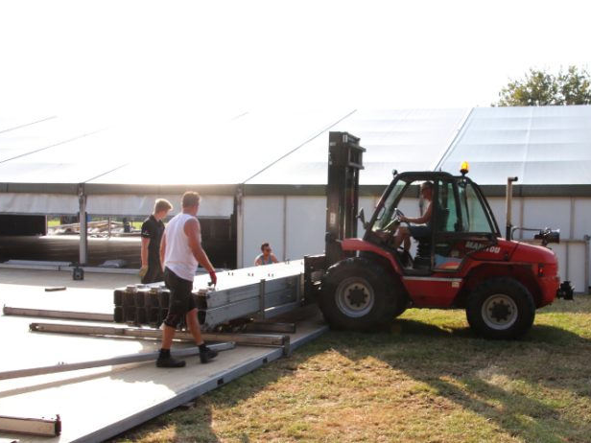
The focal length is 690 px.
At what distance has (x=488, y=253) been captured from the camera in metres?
8.78

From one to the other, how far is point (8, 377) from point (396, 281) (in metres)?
4.96

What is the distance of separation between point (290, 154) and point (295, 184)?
2.42 m

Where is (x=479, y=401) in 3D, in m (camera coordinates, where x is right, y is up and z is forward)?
(1.62, -1.59, 6.06)

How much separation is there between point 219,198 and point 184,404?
11208 mm

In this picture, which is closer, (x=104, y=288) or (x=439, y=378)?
(x=439, y=378)

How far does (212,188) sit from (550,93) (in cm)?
4122

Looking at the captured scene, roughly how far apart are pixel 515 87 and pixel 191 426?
51.5 m

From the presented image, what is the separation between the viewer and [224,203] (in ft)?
54.9

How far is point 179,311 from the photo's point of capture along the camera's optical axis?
6.73 meters

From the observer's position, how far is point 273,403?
5.93 metres

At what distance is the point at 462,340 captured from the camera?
8.64m

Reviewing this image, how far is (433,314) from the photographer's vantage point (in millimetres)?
10942

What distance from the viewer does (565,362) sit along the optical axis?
7.53m

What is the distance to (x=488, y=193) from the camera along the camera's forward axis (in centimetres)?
1482

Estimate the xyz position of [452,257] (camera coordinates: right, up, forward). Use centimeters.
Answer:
(203, -46, 886)

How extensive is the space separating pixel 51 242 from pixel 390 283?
78.3 feet

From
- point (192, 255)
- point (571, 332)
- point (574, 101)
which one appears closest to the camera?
point (192, 255)

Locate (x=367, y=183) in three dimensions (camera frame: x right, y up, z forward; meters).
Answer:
(1.66, 0.87, 15.72)

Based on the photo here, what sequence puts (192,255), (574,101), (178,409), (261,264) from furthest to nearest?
1. (574,101)
2. (261,264)
3. (192,255)
4. (178,409)

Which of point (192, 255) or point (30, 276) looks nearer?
point (192, 255)

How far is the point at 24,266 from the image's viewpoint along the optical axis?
18264 millimetres

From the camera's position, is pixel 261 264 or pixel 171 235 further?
pixel 261 264
